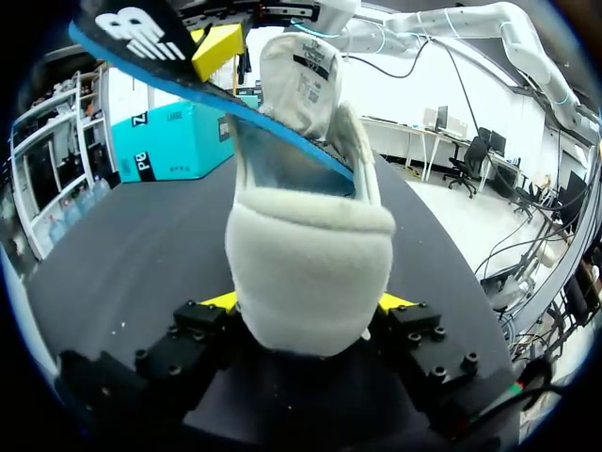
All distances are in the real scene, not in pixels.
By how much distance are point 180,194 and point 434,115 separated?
11.847 feet

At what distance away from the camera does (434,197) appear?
2.020m

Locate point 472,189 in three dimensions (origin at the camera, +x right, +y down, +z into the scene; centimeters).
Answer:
(270.1, -51.1, 232.9)

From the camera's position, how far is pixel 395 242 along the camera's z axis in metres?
0.210

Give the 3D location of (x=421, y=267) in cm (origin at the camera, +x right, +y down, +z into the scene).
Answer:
(12.1, 4.8, 17.7)

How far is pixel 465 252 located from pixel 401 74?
272.5 cm

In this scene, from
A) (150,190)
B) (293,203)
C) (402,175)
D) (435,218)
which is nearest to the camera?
(293,203)

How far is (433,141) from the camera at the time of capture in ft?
8.275

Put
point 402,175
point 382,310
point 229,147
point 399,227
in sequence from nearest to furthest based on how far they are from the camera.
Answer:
point 382,310 → point 399,227 → point 229,147 → point 402,175

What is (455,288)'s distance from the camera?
5.93 inches

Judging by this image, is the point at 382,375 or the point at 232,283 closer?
the point at 382,375

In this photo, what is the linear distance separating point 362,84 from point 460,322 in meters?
3.207

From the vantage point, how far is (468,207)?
6.257 feet

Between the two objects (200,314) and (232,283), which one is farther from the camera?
(232,283)

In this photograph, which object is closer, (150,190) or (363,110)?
(150,190)

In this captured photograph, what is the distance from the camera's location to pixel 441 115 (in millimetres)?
2119

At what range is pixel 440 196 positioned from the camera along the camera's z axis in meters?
2.069

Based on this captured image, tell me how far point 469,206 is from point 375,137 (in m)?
1.814

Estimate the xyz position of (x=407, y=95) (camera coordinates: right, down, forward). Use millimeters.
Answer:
(1615, -1988, 2364)

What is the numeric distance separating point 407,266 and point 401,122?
3053 mm

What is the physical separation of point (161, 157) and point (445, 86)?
386.8cm

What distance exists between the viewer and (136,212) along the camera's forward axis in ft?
0.777

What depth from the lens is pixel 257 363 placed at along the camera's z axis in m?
0.101
